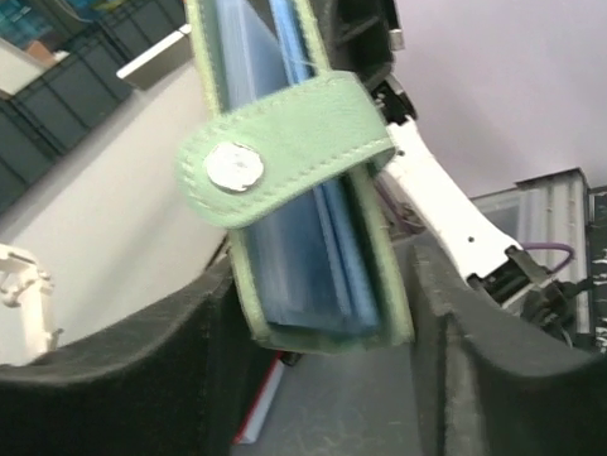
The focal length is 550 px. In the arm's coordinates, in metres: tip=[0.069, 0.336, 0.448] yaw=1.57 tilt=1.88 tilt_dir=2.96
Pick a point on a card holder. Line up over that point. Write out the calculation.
Card holder: at (300, 138)
Going straight down, the gripper lands at: (330, 256)
Error right in the image ≈ 0.017 m (as if seen from straight overhead; perspective puts the point's pixel left of the landing spot)
Error up in the image ≈ -0.018 m (as if seen from straight overhead; perspective puts the point's pixel above the landing spot)
Image right, in the arm's axes = (cos(yaw), sin(yaw)) = (cos(1.57), sin(1.57)) = (0.001, 1.000)
Image up, in the arm's axes = (-sin(yaw), cos(yaw)) = (-1.000, 0.001)
Move = error right · image right + error up · image up = 0.017 · (0.001, 1.000) + (-0.018) · (-1.000, 0.001) = (0.018, 0.017) m
Target = tip + move = (0.069, 0.336) + (0.018, 0.017) = (0.087, 0.353) m
Distance to move = √(0.018² + 0.017²) = 0.025 m
Already lined up (within 0.02 m)? 0.025 ≥ 0.02, so no
